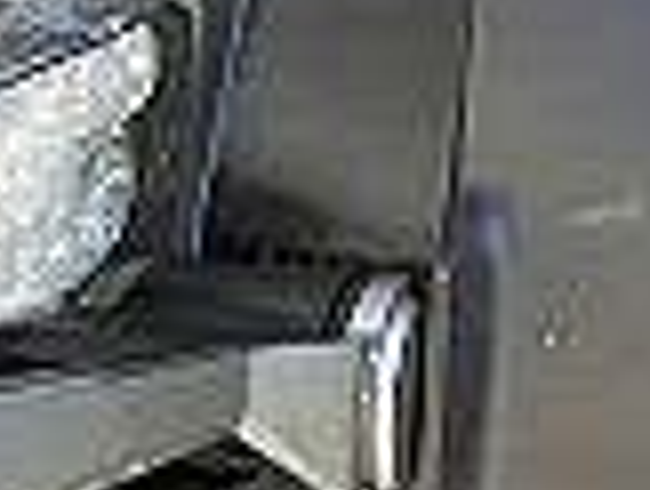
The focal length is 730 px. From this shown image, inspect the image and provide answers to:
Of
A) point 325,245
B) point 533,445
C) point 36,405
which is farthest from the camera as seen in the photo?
point 325,245

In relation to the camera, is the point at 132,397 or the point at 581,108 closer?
the point at 132,397

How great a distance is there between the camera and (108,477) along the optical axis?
205 mm

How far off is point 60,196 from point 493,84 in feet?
0.77

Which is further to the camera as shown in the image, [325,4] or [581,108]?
[325,4]

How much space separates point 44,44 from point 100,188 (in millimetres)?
90

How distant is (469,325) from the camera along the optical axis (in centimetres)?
38.0

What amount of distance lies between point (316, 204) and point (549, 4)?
18.6 cm

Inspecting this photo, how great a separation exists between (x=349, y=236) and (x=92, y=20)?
20.7 cm

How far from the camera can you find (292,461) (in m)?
0.29

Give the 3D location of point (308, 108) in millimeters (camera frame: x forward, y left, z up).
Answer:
(500, 10, 93)

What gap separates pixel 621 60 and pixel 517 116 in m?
0.06

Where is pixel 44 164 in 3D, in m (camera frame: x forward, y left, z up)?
(0.317, 0.118, 0.034)

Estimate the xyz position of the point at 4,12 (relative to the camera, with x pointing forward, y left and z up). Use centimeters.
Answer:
(28.7, 12.0, 8.8)

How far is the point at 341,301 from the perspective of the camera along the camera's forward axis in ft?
1.11

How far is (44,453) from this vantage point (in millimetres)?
188

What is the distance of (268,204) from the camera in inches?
19.46

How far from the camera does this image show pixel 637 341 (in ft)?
1.18

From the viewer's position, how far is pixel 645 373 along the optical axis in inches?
14.08

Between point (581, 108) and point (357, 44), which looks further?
point (357, 44)

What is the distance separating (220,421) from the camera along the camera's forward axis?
247 millimetres

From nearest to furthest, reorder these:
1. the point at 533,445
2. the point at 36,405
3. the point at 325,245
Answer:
the point at 36,405, the point at 533,445, the point at 325,245

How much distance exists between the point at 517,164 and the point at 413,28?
140 mm
